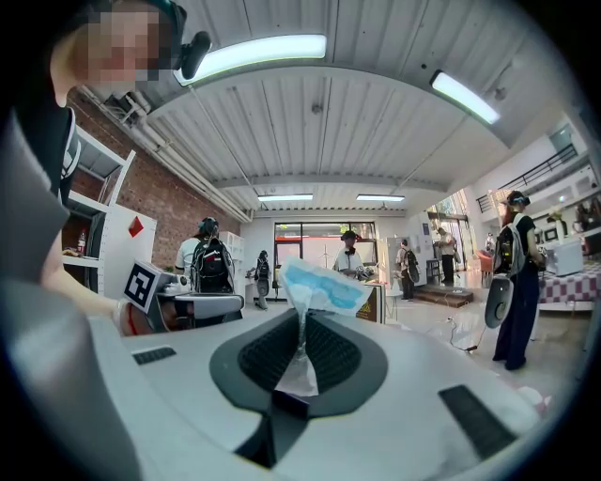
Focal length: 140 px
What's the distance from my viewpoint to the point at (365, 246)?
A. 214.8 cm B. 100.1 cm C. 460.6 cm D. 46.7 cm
C.
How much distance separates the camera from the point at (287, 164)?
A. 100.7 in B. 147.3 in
A.
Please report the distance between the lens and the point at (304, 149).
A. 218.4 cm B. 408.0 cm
A.
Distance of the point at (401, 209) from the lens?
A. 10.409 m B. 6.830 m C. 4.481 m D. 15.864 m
C.
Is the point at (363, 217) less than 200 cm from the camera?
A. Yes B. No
B.
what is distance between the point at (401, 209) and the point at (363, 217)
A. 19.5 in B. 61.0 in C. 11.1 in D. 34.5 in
B.
